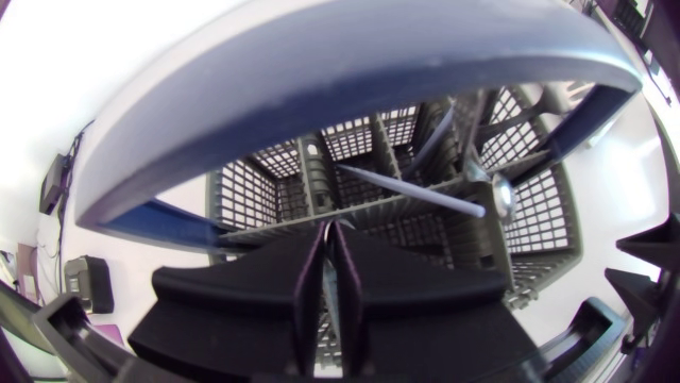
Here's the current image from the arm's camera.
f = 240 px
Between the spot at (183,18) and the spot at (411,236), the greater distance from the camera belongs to the spot at (183,18).
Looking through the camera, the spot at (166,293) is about 4 cm away.
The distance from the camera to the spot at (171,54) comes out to 41 cm.
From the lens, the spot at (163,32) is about 38 cm away.
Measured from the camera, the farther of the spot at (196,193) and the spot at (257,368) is the spot at (196,193).
